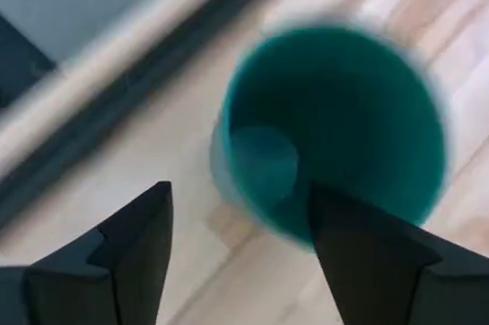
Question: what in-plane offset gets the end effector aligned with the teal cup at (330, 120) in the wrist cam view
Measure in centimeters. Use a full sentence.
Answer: Before approaching the teal cup at (330, 120), the arm must first move 5.1 cm to the right and 0.0 cm up.

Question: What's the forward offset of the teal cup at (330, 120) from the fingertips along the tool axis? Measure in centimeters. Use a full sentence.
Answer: The fingertips would draw even with the teal cup at (330, 120) after a forward move of 7.4 cm.

